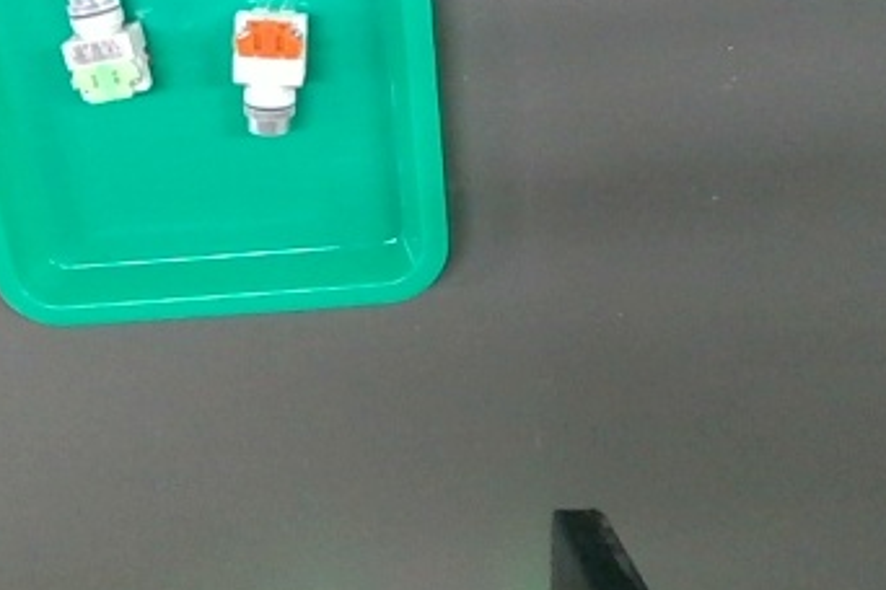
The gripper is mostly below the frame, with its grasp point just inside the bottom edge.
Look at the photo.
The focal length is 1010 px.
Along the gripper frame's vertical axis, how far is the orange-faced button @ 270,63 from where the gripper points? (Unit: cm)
It's 10.1 cm up in the gripper's frame.
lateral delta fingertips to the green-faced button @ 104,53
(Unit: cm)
Close to 10.5 cm to the left.
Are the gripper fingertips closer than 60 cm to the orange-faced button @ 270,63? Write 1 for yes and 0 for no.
1
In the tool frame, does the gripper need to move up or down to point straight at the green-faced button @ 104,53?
It's up.
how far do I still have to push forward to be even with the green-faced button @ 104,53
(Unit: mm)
369 mm or so.
